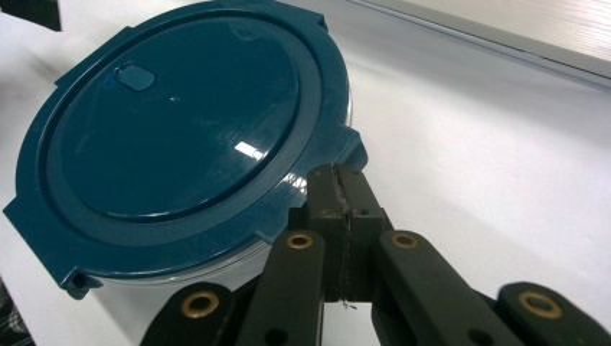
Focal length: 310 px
- I need to know: is the point at (260, 91) over 2.7 in from the camera?
- Yes.
- I need to know: is the point at (195, 245) over 6.9 in from the camera?
- No.
- I need to know: is the point at (408, 165) over 15 in from the camera?
- No.
